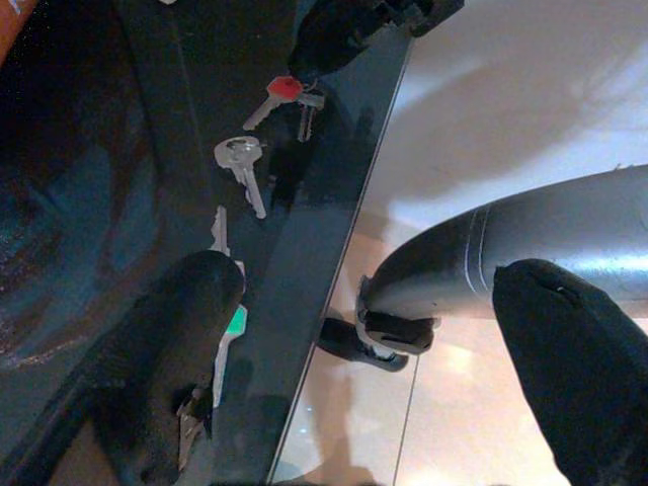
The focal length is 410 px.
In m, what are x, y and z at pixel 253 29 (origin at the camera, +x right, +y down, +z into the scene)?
(-0.051, -0.146, 0.282)

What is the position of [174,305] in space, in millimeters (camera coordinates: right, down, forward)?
(-28, 11, 74)

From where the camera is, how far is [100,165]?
0.23 meters

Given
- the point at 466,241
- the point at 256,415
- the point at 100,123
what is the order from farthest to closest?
the point at 466,241 → the point at 100,123 → the point at 256,415

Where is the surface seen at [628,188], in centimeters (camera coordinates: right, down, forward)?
(18.2, -3.2, 24.7)

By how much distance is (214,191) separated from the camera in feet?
0.76

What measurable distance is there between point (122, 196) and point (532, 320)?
210mm

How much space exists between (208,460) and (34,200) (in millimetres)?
159

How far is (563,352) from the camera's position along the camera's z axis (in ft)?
0.25

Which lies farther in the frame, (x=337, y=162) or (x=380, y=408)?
(x=380, y=408)

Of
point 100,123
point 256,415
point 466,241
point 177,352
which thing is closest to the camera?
point 177,352

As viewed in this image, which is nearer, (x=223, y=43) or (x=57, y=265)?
(x=57, y=265)

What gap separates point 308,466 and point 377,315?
16.35 inches

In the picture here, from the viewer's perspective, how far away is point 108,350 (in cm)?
6.3

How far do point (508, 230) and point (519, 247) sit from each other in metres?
0.02

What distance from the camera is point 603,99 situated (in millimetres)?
478

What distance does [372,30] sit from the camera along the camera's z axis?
22.6 centimetres

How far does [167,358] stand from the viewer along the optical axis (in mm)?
66

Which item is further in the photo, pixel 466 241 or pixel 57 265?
pixel 466 241

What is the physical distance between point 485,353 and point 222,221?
776 millimetres

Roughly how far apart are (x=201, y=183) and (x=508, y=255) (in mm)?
210

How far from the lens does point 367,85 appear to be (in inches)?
11.05

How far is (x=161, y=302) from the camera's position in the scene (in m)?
0.07
